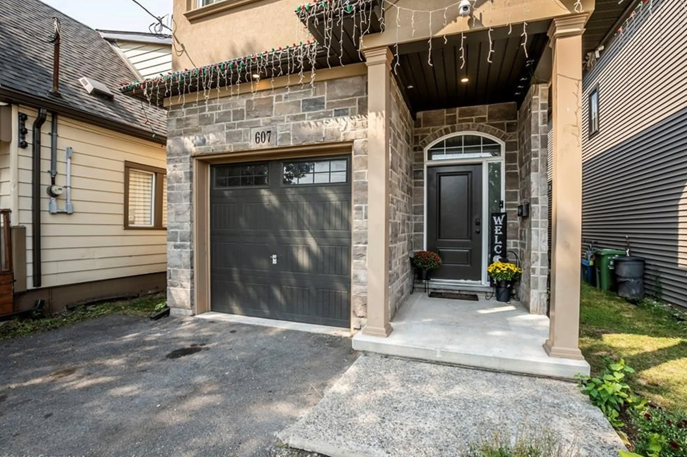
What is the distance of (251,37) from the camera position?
4.40m

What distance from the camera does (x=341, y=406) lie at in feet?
7.39

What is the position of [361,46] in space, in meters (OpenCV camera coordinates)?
(0.18, -1.88, 3.23)

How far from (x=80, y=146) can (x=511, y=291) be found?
23.3 feet

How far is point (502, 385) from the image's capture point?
2531mm

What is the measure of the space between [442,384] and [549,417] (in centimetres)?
74

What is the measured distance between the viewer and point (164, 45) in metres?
7.00

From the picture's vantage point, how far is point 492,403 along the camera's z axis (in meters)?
2.28

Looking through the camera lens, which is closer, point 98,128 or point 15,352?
point 15,352

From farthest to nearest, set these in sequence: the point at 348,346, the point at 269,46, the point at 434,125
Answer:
1. the point at 434,125
2. the point at 269,46
3. the point at 348,346

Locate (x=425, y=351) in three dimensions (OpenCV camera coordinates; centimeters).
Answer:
(77, 116, 295)

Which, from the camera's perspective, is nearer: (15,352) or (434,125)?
(15,352)

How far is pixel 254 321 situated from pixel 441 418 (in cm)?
292

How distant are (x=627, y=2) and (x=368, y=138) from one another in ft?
8.00

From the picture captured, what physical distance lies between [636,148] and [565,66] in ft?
16.0

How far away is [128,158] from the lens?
19.0ft

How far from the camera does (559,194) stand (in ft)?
8.81

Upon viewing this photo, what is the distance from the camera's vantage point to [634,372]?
2.61 metres

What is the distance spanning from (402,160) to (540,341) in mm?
2718

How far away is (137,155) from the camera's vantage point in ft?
19.5

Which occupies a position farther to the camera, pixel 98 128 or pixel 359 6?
pixel 98 128

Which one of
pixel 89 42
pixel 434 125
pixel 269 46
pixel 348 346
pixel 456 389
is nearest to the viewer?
pixel 456 389

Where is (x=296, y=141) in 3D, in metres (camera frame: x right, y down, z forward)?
(-0.59, -1.11, 3.99)
